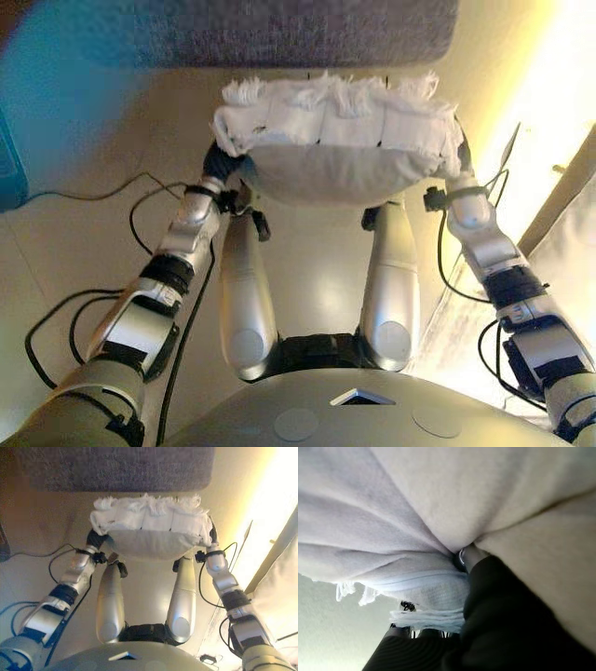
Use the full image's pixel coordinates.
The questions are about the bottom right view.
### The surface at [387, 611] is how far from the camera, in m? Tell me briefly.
I'd estimate 0.567 meters.

